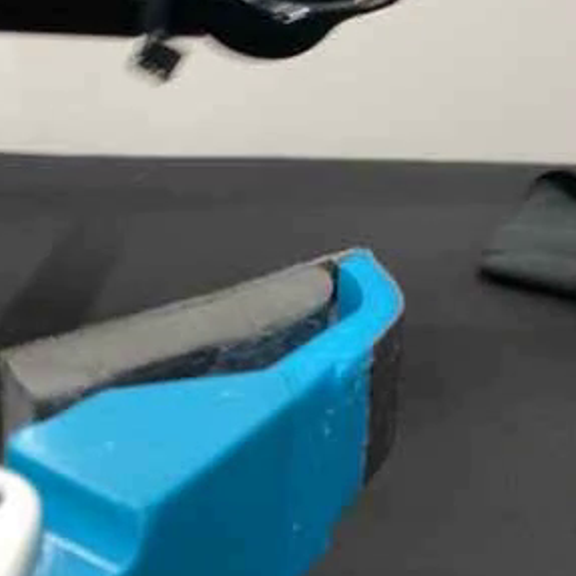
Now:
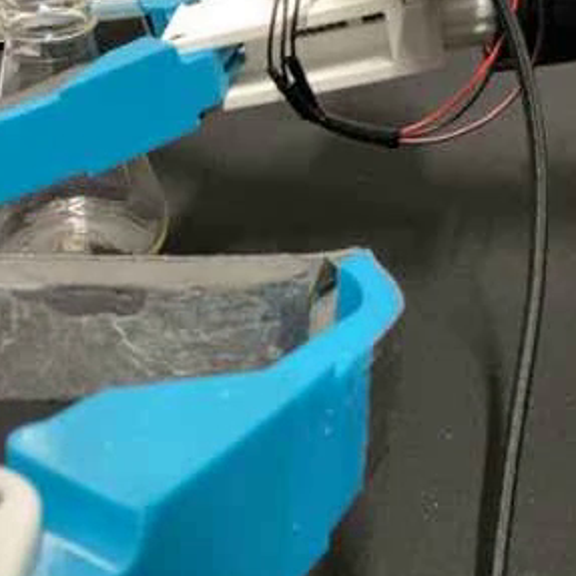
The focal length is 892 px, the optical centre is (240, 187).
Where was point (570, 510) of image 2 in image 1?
out of view
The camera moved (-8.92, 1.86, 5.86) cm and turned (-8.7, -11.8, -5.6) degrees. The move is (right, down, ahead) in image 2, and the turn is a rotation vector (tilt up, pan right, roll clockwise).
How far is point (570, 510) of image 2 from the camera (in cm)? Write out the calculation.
Same point in image 1: out of view, so can't triangulate
Depth ≈ 26.4 cm
